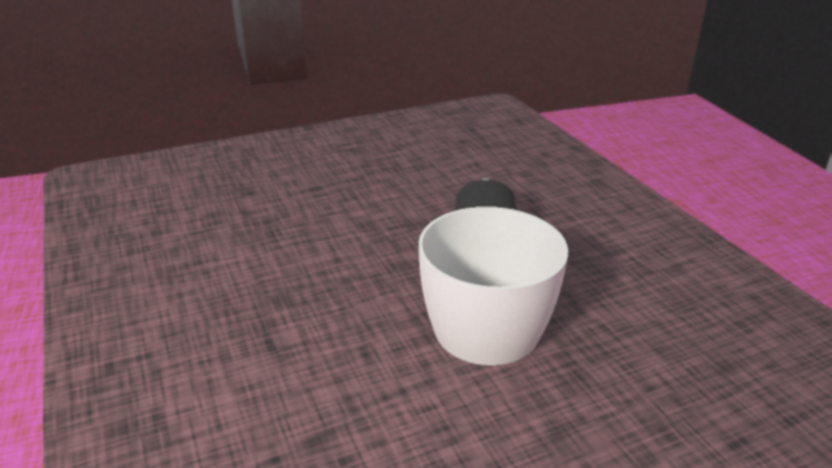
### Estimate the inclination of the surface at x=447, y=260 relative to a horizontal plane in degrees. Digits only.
81

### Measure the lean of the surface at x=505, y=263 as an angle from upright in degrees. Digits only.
11

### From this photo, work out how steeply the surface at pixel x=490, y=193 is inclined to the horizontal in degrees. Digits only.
3

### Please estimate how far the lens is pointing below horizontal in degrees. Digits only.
32

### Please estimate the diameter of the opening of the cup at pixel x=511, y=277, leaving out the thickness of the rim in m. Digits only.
0.07

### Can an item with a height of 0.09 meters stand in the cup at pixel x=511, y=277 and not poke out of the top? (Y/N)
N

